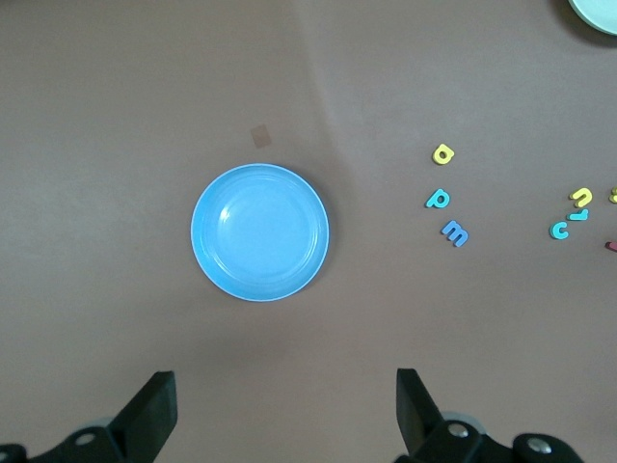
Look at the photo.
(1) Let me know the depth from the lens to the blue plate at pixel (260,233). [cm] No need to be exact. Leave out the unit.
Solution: 55
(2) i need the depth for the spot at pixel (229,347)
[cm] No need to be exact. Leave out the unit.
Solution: 58
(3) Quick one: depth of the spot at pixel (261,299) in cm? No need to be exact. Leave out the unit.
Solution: 55
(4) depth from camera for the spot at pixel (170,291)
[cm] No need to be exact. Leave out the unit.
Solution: 57
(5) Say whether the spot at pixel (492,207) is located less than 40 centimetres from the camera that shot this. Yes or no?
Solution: No
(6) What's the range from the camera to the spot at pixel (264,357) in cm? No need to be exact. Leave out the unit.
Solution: 58
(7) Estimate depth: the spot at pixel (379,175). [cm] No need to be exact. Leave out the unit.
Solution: 54
